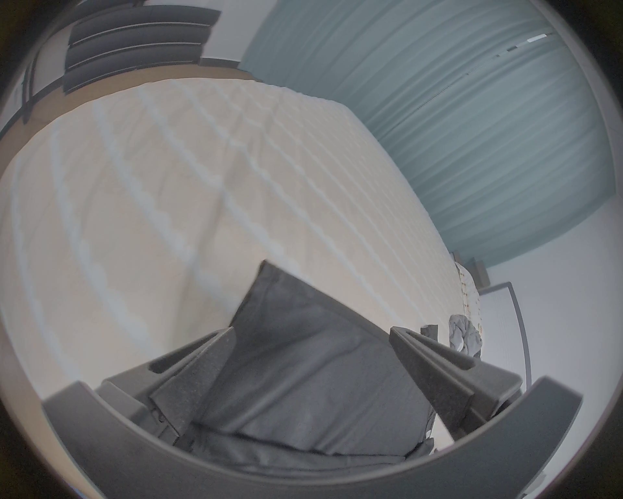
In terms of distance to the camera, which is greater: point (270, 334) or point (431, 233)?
Point (431, 233), by depth.

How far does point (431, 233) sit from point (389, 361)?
Somewhere around 85.0 centimeters.

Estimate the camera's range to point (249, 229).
18.6 centimeters.

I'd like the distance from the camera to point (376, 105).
Roughly 99.5 centimeters from the viewpoint.

